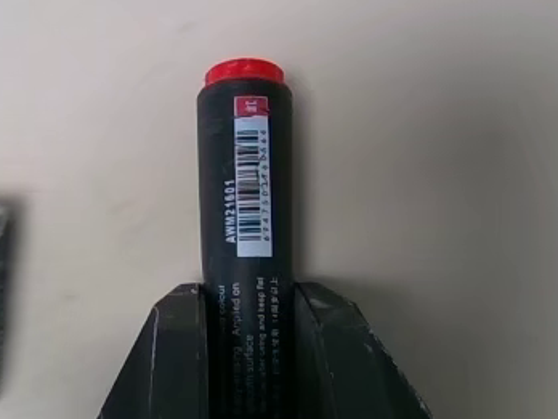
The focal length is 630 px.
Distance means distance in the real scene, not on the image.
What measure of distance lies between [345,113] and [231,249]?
0.118 ft

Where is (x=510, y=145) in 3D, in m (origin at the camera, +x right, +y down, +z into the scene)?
(0.042, -0.011, 0.122)

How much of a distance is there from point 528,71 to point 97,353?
0.319 ft

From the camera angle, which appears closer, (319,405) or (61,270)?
(319,405)

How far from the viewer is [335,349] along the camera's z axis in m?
0.10

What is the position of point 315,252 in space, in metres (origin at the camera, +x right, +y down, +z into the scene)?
(0.007, 0.008, 0.121)

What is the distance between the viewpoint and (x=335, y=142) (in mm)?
125

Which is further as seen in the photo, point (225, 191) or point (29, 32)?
point (29, 32)

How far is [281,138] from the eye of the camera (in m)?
0.12

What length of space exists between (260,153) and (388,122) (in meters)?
0.03

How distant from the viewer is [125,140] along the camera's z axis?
0.423 ft

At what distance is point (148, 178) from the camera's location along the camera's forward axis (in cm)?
12.7

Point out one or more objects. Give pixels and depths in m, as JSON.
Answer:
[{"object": "red-and-black marker", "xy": [247, 288], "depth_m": 0.111}]

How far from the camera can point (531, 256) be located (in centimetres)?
11.7

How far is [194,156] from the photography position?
0.13 m

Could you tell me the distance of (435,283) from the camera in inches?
4.61
